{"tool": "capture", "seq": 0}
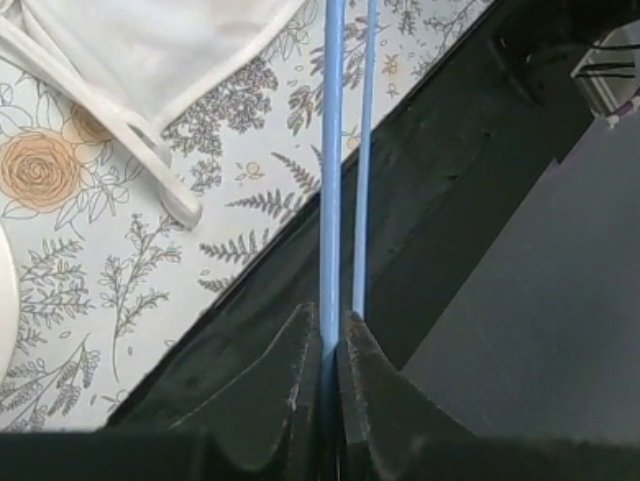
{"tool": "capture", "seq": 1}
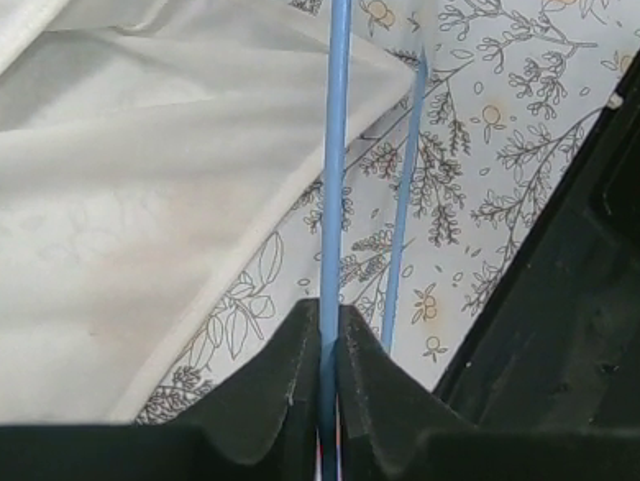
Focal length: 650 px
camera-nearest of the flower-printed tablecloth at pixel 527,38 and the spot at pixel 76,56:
The spot at pixel 76,56
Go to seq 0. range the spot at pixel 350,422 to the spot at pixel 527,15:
48.5 cm
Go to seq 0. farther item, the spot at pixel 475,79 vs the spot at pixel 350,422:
The spot at pixel 475,79
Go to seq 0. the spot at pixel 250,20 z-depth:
38.5 cm
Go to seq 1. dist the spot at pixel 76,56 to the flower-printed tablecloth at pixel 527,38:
20.5 cm
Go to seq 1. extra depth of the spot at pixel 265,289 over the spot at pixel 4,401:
3.5 cm
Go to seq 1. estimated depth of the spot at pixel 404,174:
27.1 cm
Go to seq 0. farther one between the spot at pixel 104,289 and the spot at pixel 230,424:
The spot at pixel 104,289
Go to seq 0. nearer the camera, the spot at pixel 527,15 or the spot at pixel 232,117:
The spot at pixel 232,117
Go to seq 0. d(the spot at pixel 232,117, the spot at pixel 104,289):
12.2 cm
